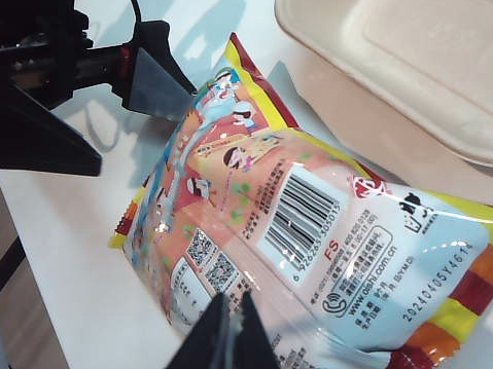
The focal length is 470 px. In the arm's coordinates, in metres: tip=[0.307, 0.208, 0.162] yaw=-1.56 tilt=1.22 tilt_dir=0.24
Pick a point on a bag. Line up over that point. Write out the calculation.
Bag: pixel (302, 236)
Where the gripper would land: (370, 354)
Offset right in the image ≈ -0.016 m
Offset up in the image ≈ 0.036 m
Image right, in the arm's axes = (cos(yaw), sin(yaw)) = (cos(-1.56), sin(-1.56)) = (0.011, -1.000)
Image up, in the arm's axes = (-sin(yaw), cos(yaw)) = (1.000, 0.011)
Move = offset right × image right + offset up × image up = -0.016 × (0.011, -1.000) + 0.036 × (1.000, 0.011) = (0.036, 0.016) m
Target = tip + move = (0.307, 0.208) + (0.036, 0.016) = (0.343, 0.224) m
Length of the move = √(0.036² + 0.016²) = 0.039 m
Lined up before moving (within 0.02 m)? 0.039 ≥ 0.02, so no
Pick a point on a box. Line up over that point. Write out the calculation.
Box: pixel (435, 9)
Where the gripper would land: (370, 354)
Offset right in the image ≈ 0.038 m
Offset up in the image ≈ 0.172 m
Image right, in the arm's axes = (cos(yaw), sin(yaw)) = (cos(-1.56), sin(-1.56)) = (0.011, -1.000)
Image up, in the arm's axes = (-sin(yaw), cos(yaw)) = (1.000, 0.011)
Move = offset right × image right + offset up × image up = 0.038 × (0.011, -1.000) + 0.172 × (1.000, 0.011) = (0.172, -0.036) m
Target = tip + move = (0.307, 0.208) + (0.172, -0.036) = (0.479, 0.172) m
Length of the move = √(0.172² + (-0.036)²) = 0.176 m
Lined up before moving (within 0.02 m)? 0.176 ≥ 0.02, so no
